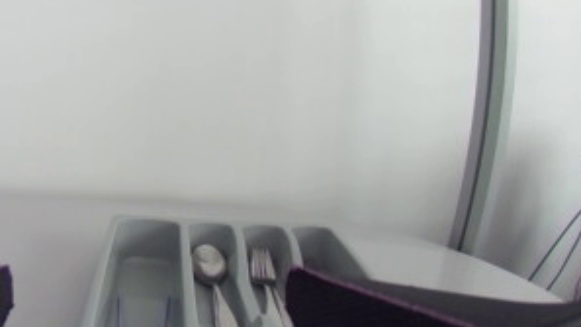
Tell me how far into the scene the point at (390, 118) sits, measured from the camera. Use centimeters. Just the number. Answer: 90.6
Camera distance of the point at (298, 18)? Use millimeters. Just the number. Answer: 801
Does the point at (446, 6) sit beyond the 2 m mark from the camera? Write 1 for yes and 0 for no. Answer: 0
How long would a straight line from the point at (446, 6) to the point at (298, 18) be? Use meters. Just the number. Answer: 0.358
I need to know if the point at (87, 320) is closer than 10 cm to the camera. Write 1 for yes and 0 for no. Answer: 0
